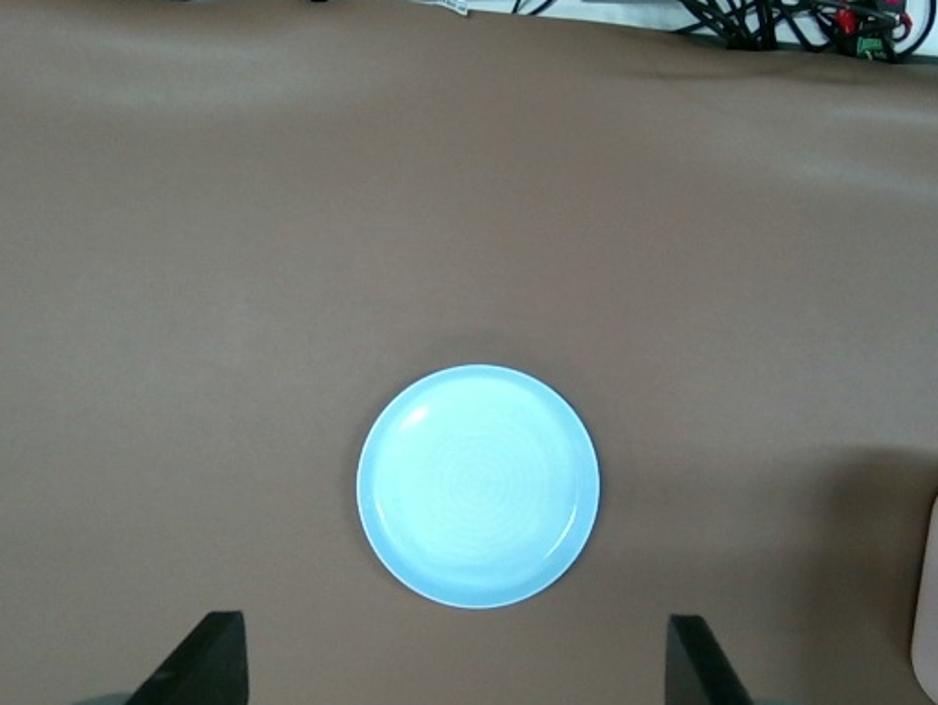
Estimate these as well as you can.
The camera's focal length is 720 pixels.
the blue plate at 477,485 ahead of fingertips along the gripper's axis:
39.3 cm
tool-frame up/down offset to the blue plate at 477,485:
down: 5.1 cm
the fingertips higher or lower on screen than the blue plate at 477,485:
lower
